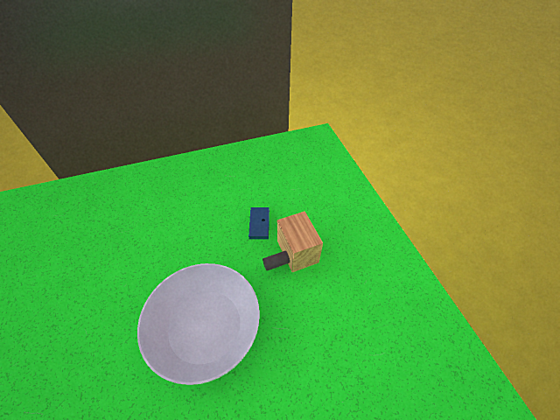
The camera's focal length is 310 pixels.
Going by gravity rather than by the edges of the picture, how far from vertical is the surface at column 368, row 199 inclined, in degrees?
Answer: 90 degrees
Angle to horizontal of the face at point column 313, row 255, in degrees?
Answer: 90 degrees
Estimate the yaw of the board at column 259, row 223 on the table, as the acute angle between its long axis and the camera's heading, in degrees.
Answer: 0 degrees
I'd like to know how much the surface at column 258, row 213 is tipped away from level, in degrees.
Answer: 0 degrees
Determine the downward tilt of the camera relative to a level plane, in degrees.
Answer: 52 degrees
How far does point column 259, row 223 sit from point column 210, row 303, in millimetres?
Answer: 151 millimetres
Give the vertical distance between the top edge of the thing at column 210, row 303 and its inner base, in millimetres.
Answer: 34 millimetres
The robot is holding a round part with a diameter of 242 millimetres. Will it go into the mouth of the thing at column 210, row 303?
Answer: no
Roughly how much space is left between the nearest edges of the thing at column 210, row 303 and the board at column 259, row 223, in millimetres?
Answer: 80 millimetres
